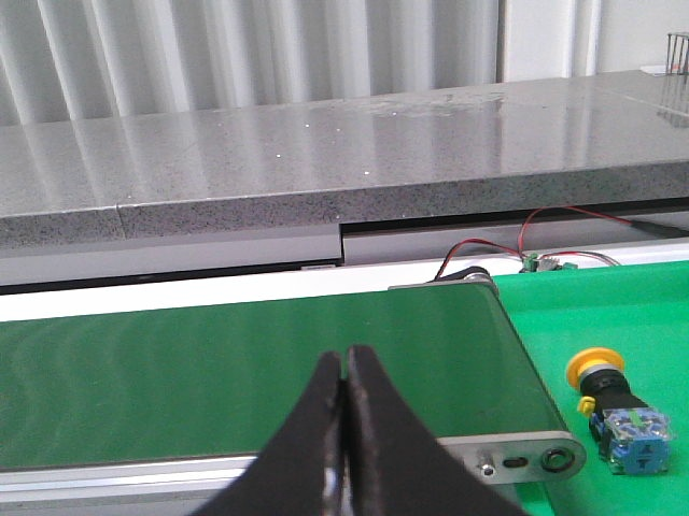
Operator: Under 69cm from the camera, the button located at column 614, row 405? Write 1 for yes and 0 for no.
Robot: 1
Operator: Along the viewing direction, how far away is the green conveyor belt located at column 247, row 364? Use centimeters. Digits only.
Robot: 32.7
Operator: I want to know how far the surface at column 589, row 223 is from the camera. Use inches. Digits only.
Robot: 22.5
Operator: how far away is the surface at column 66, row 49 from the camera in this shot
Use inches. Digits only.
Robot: 44.0
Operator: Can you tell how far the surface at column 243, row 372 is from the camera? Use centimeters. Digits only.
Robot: 32.1
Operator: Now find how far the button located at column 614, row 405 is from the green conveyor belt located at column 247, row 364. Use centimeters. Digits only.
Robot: 22.3
